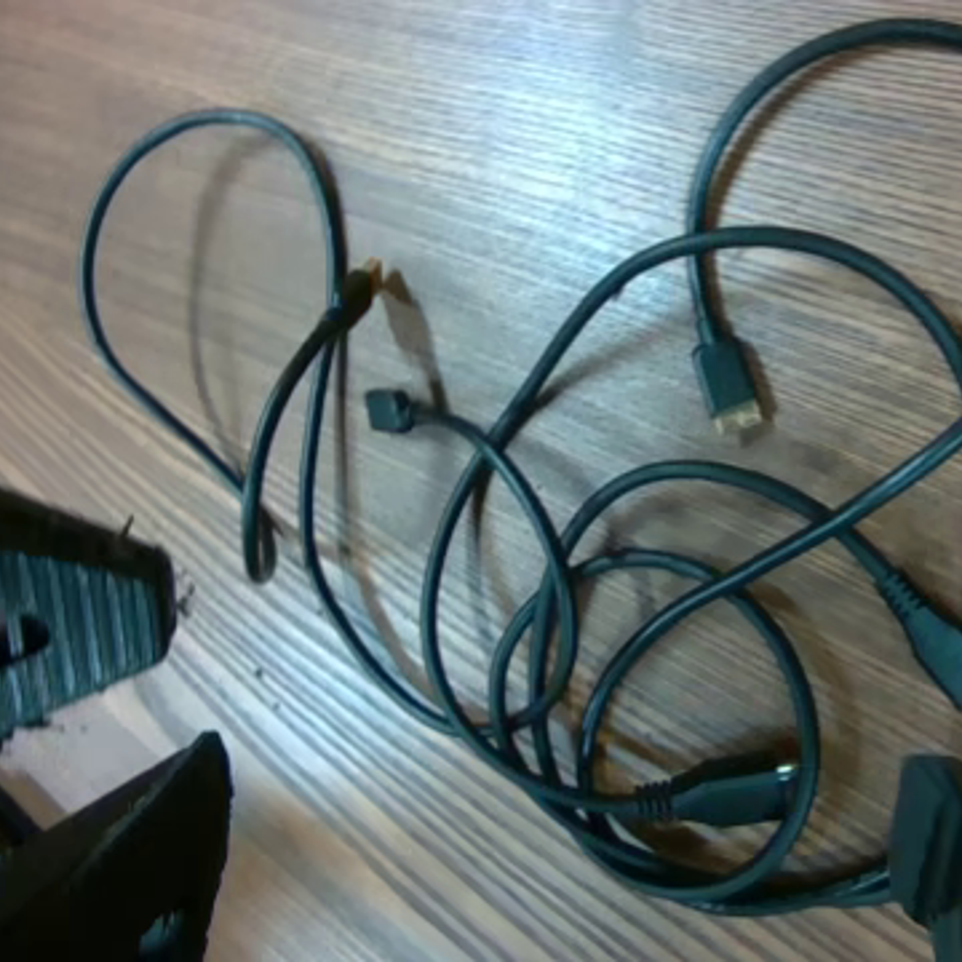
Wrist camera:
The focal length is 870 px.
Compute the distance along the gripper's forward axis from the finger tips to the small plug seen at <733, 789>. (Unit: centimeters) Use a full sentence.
The small plug seen at <733, 789> lies ahead of the gripper tips, along the gripper axis, by 10.6 centimetres.
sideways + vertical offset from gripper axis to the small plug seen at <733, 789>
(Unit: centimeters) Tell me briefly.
Go 4.2 centimetres right and 10.2 centimetres down.
